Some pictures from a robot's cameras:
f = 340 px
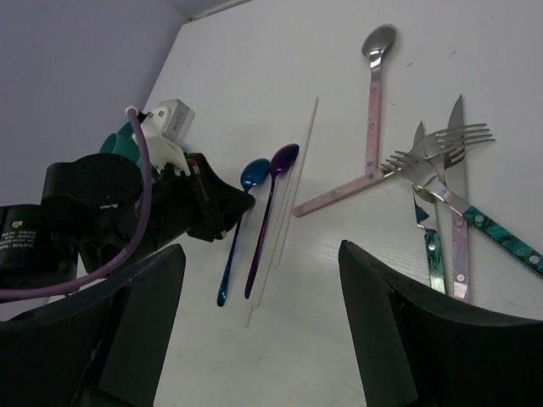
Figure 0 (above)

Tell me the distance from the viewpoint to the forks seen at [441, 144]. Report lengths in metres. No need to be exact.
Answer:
0.31
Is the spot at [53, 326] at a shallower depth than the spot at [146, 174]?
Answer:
Yes.
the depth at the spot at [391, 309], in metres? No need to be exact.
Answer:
0.08
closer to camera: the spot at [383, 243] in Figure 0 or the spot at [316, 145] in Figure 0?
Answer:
spot at [383, 243] in Figure 0
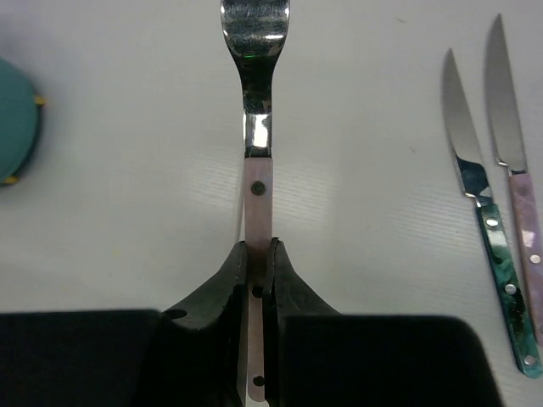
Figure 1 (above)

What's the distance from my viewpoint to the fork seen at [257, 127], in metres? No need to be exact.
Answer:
0.13
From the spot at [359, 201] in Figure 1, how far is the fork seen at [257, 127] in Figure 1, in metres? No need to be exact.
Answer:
0.15
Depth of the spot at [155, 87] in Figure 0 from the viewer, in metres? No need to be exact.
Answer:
0.81
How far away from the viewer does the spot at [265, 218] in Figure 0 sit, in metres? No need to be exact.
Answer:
0.43
